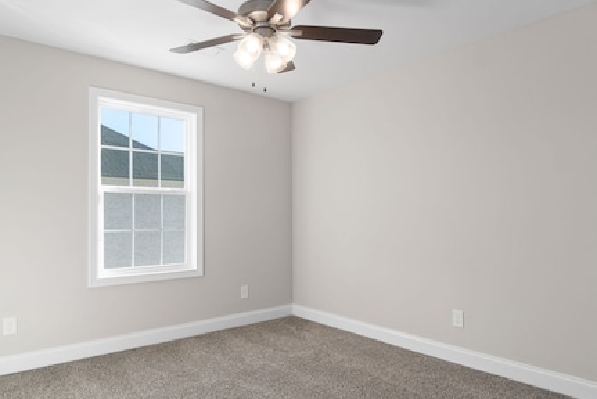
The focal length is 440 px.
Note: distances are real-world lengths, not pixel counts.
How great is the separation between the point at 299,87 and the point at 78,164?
217 cm

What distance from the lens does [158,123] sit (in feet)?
13.2

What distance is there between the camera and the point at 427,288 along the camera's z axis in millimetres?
3612

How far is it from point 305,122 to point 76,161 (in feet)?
7.68

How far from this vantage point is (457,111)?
3467 mm

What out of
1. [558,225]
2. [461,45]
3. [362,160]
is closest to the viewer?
[558,225]

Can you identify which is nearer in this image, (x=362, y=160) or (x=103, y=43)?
(x=103, y=43)

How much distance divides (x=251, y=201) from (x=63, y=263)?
1884mm

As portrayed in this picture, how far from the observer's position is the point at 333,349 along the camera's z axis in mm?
3628

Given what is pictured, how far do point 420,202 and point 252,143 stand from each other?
1850mm

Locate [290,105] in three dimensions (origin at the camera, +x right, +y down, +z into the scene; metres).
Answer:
(-0.10, -1.03, 4.94)

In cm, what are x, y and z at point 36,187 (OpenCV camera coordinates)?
(-195, -8, 320)

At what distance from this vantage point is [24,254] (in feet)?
10.3

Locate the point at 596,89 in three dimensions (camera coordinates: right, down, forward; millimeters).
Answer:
(1805, -661, 2766)

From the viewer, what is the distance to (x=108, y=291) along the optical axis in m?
3.54

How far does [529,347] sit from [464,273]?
2.17ft

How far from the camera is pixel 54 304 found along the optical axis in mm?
3249

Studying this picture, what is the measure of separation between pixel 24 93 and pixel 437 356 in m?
3.74

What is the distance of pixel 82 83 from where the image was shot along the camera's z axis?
3479 millimetres

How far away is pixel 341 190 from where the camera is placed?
14.4ft

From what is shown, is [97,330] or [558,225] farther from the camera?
[97,330]

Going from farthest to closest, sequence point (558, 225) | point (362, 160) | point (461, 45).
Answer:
point (362, 160)
point (461, 45)
point (558, 225)
